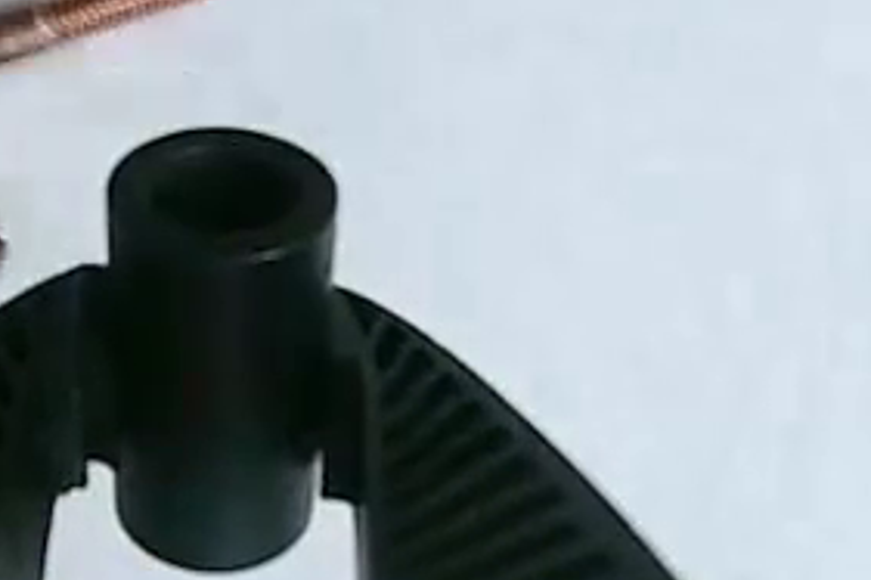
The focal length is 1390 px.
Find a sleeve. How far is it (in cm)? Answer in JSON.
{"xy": [224, 367], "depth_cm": 12.2}
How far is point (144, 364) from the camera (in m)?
0.125
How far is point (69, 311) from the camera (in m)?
0.126
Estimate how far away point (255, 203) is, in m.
0.132
